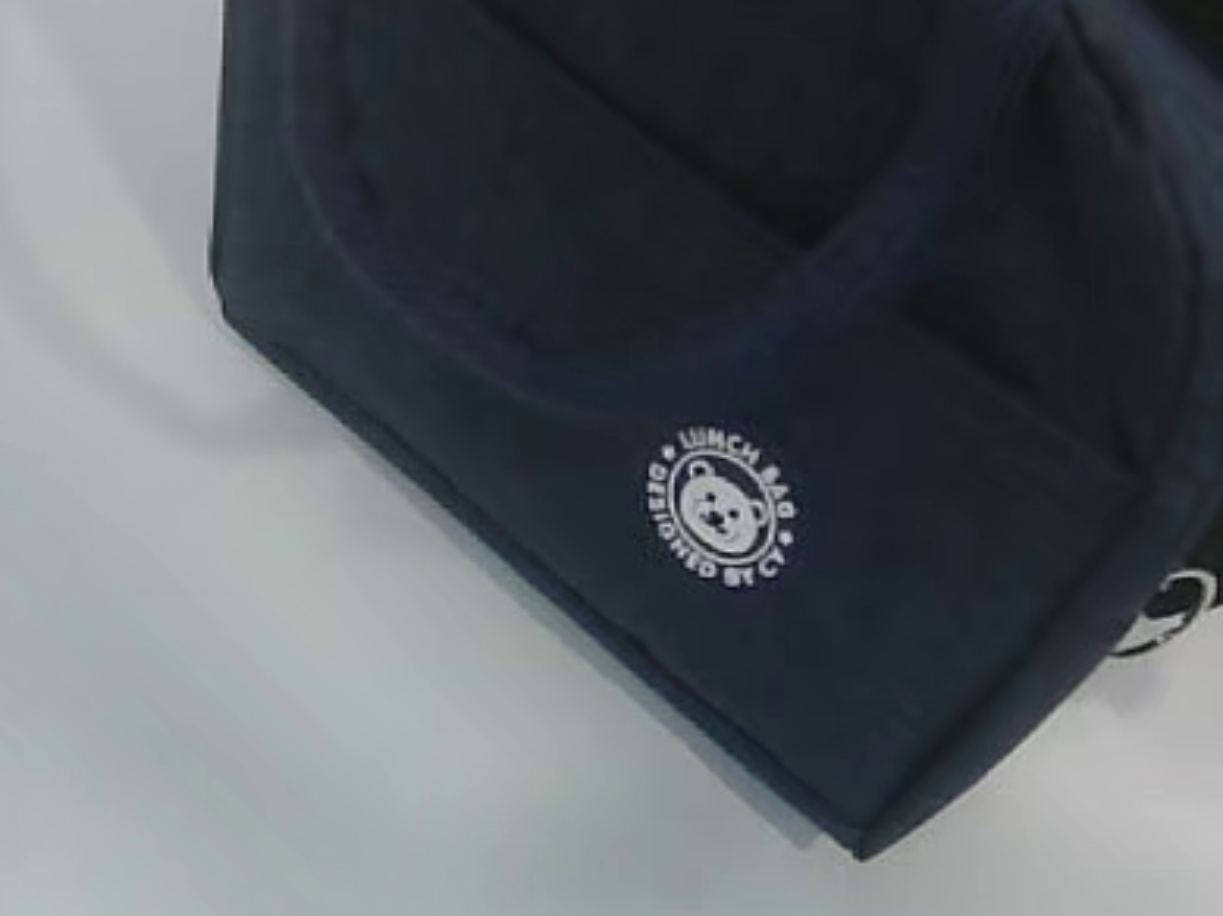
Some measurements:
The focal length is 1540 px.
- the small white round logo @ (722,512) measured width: 3.3 cm
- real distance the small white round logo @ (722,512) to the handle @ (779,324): 5.2 cm
